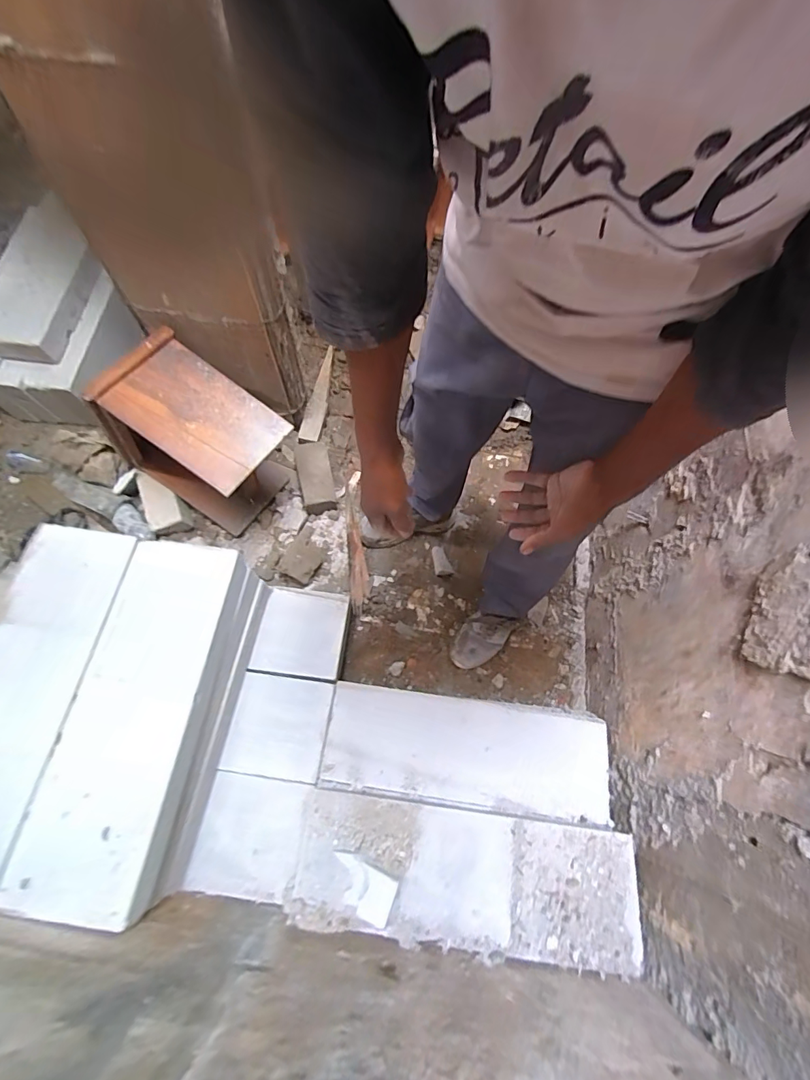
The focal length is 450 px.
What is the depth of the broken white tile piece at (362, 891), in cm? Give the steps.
Endpoints: (333, 853), (397, 892)
Physical span ≈ 12.9 cm
Span in pixels = sqrt((397 - 333)^2 + (892 - 853)^2) = 75 px
Distance = focal length * physical span / span in pixels = 450 * 12.9 / 75 = 77.4 cm
